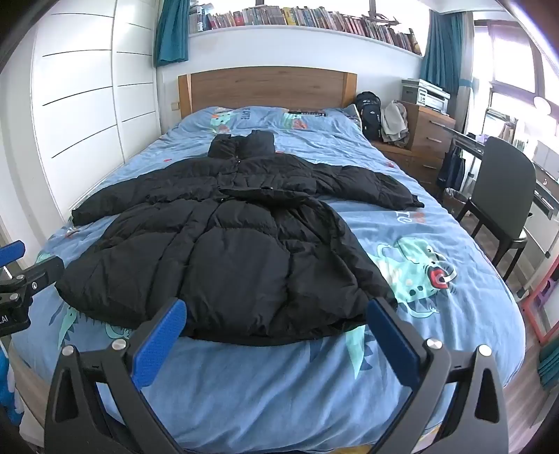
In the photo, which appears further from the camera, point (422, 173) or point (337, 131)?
point (422, 173)

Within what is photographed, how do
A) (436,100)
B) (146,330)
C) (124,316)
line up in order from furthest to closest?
(436,100) > (124,316) > (146,330)

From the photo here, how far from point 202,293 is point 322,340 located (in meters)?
0.181

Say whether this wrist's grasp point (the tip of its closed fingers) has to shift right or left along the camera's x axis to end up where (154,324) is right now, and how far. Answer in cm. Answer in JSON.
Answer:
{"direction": "left", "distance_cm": 5.7}

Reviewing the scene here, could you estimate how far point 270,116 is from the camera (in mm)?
1396

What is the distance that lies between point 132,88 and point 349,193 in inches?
70.65

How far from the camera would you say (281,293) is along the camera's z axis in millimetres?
293

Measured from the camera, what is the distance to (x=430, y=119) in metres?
1.264

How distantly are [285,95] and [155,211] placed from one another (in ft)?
5.299

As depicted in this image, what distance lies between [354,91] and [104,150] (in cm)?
199.8

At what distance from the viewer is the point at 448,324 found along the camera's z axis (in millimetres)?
263

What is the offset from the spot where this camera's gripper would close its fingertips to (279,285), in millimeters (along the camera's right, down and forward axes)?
(3, 35, 172)

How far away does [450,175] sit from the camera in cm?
129.7

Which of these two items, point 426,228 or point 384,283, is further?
point 426,228

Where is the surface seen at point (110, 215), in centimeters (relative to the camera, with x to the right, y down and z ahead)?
(-52.6, -6.2, 53.1)

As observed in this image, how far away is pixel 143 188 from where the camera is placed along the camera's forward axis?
22.77 inches

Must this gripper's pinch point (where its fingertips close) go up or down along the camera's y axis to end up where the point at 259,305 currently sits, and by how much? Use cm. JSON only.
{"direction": "down", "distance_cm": 5.3}

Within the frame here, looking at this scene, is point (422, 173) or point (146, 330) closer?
point (146, 330)

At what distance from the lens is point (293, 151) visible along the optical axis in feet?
3.051

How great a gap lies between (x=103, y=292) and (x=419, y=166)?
211.9 centimetres

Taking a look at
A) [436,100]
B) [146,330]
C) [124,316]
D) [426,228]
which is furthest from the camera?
[436,100]

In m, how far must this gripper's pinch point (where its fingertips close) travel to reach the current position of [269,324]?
0.151

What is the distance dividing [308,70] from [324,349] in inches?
76.15

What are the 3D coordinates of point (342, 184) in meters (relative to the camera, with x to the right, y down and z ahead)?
(0.181, -0.139, 0.555)

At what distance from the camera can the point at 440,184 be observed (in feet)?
4.635

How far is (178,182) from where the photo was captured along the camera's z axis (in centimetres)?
61.5

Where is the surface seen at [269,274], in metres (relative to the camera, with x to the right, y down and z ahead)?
(-0.010, 0.055, 0.303)
